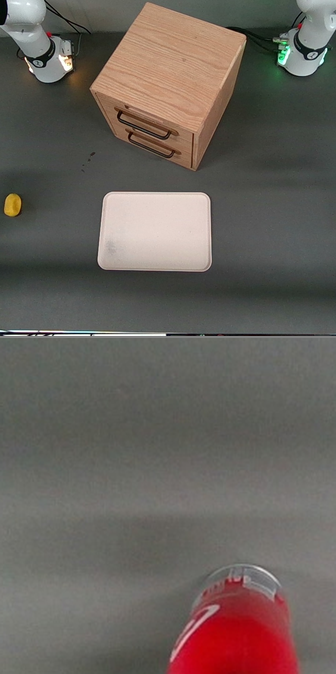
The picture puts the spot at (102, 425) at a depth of 31.8 cm.
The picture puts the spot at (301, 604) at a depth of 31.0 cm.
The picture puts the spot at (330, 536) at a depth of 30.4 cm.
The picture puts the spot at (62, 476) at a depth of 32.4 cm.
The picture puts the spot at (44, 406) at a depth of 32.2 cm.
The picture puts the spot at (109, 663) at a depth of 32.9 cm.
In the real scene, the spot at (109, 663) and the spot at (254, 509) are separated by 12.3 cm, point to point.
